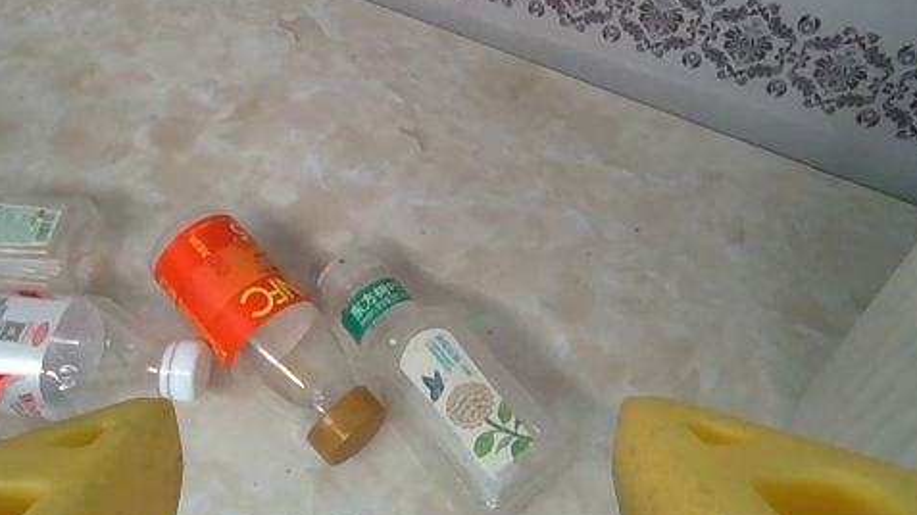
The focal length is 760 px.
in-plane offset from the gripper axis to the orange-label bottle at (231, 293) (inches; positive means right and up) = (-3.4, -6.8)
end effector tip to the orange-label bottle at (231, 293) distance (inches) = 12.9
